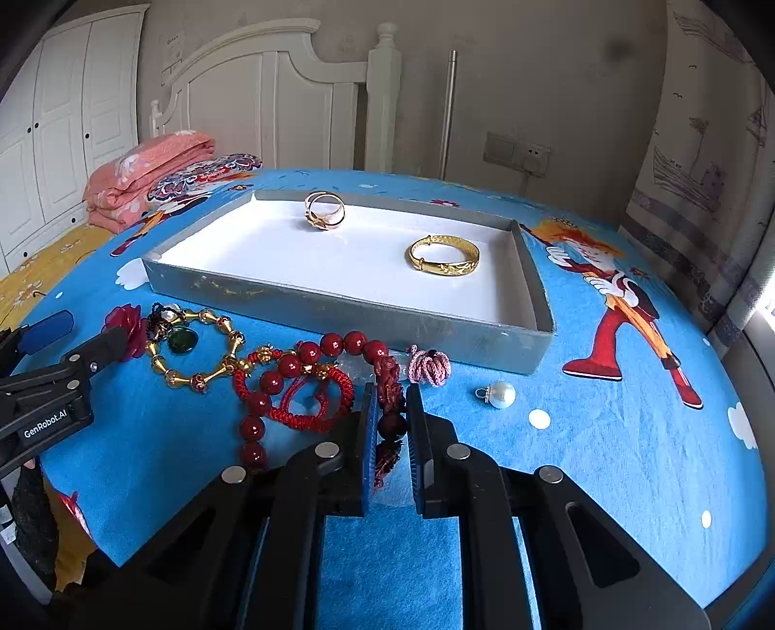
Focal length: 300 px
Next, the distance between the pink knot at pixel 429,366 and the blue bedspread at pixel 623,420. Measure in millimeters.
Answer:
Roughly 124 mm in a straight line.
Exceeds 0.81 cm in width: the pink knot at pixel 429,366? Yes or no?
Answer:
yes
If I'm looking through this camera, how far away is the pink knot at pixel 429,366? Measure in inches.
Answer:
Its depth is about 5.5 in.
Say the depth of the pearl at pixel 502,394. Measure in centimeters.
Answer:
Looks like 13.4 cm.
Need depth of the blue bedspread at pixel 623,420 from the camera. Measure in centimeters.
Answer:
12.9 cm from the camera.
